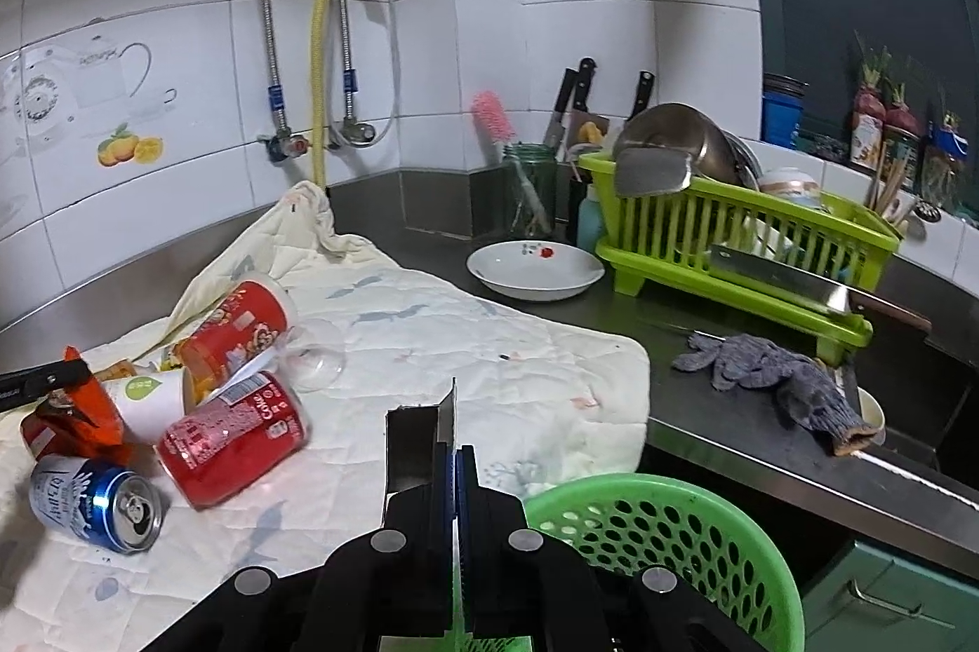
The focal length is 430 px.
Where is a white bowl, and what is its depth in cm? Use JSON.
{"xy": [531, 272], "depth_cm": 59.8}
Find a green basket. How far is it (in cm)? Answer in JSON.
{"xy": [629, 521], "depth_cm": 33.5}
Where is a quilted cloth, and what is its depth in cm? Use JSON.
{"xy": [551, 408], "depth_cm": 34.6}
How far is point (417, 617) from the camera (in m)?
0.067
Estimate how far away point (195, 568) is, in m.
0.226
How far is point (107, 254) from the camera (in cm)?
44.8
